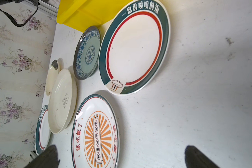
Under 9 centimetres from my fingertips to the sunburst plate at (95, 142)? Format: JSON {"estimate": false}
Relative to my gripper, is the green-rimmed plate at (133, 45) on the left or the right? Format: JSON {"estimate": "right"}
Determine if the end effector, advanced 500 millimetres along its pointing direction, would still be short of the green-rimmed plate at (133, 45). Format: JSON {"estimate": false}
